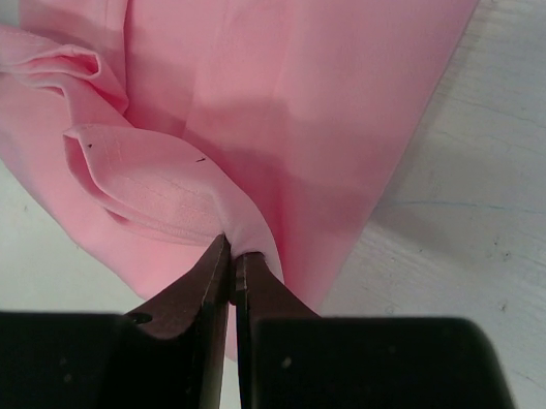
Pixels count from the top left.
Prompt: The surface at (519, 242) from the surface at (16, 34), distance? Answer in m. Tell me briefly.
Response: 0.26 meters or so.

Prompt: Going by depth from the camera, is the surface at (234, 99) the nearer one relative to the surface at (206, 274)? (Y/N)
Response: N

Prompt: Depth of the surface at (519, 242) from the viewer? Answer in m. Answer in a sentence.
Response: It's 0.16 meters away.

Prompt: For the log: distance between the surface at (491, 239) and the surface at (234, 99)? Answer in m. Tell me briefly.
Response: Close to 0.13 meters.

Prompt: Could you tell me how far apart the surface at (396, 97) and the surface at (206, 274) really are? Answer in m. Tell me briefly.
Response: Estimated: 0.11 meters.

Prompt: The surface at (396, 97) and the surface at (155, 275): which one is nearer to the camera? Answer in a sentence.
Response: It looks like the surface at (396, 97) is nearer.

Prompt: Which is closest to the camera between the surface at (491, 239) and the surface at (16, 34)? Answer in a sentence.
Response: The surface at (491, 239) is the nearer one.

